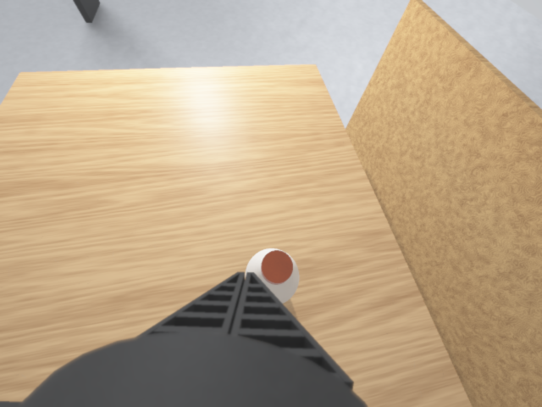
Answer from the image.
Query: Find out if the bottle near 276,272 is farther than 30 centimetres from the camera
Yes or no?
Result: No
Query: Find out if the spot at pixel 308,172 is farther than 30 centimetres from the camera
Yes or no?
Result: Yes
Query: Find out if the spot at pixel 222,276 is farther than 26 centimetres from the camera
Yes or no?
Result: Yes
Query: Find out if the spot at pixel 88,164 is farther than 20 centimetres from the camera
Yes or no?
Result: Yes
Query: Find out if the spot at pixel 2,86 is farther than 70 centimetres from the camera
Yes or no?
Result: Yes
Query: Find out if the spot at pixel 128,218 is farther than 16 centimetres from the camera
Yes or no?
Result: Yes
